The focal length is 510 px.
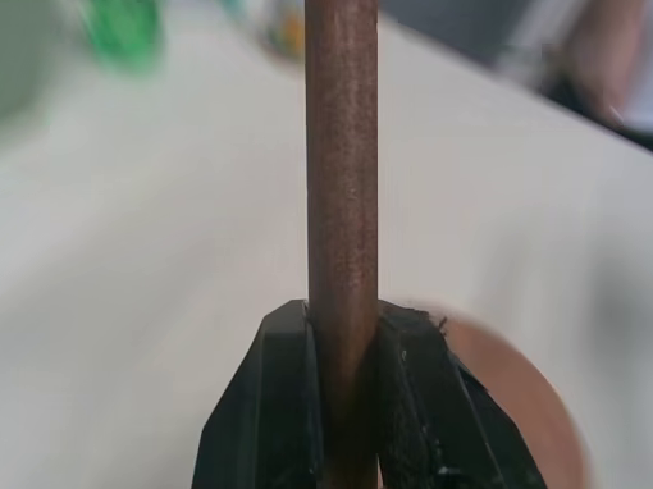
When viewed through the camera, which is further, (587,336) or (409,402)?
(587,336)

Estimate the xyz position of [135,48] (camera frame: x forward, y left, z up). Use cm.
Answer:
(40.3, 15.3, 15.8)

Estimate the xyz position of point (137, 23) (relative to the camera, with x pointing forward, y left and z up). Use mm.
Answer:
(392, 147, 172)

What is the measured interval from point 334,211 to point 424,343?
0.025m

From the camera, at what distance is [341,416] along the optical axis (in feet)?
0.264

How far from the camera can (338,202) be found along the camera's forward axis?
8.3cm

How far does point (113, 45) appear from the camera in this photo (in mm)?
396

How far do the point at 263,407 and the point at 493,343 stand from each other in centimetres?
24.7

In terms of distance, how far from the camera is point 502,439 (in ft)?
0.203

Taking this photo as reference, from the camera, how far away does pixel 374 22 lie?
3.42 inches

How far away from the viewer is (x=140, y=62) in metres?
0.394

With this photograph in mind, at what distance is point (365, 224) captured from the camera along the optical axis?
8.5 cm

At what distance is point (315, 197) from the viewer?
8.5 centimetres

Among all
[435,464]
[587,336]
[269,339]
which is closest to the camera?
[435,464]

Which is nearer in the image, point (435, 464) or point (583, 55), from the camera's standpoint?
point (435, 464)

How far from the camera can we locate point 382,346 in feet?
0.271

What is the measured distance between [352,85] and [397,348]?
0.140 feet

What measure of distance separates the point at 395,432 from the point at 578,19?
0.954 metres

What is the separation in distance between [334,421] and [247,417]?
0.021 m

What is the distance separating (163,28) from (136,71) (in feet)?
0.258

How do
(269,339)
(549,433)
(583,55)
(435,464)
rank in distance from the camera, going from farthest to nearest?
(583,55), (549,433), (269,339), (435,464)

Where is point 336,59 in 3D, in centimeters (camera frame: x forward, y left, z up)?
(8.3, -0.1, 3.0)

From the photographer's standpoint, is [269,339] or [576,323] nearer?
[269,339]
